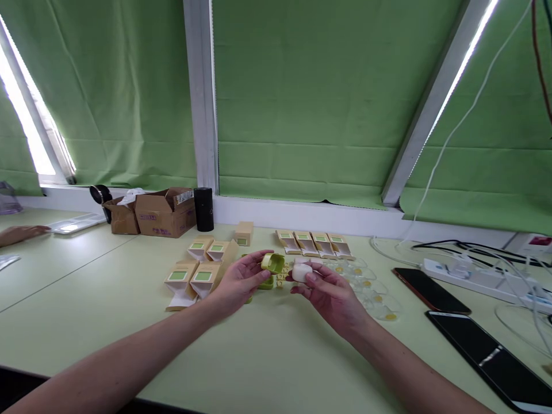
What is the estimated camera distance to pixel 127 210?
58.0cm

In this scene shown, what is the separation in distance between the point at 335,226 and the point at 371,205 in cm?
19.0

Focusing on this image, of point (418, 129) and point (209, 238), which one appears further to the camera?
point (418, 129)

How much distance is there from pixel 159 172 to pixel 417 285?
102.3 centimetres

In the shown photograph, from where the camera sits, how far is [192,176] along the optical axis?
82.3 centimetres

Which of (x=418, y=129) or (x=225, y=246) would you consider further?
(x=418, y=129)

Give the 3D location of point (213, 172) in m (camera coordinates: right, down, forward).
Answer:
(-0.266, -0.197, 0.751)

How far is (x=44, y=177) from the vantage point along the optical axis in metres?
0.823

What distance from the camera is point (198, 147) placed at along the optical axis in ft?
2.288

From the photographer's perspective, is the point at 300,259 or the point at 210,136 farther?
the point at 210,136

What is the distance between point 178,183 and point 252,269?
707mm

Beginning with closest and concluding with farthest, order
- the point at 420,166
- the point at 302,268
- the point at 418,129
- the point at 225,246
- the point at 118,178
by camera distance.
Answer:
the point at 302,268 < the point at 225,246 < the point at 418,129 < the point at 420,166 < the point at 118,178

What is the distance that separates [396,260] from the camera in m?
0.628

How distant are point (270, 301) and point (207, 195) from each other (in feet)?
1.524

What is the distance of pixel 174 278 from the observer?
383 mm

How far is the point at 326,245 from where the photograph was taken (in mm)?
621

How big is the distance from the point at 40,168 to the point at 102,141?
945mm

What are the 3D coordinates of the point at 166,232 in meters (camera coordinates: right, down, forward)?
(-0.387, 0.118, 0.610)

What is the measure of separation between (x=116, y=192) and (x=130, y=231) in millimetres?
210

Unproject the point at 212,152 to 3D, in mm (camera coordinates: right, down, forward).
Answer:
(-256, -290, 711)

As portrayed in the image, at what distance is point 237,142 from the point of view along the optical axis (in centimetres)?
70.2

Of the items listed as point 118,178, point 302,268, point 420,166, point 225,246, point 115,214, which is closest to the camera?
point 302,268

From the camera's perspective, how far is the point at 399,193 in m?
0.791
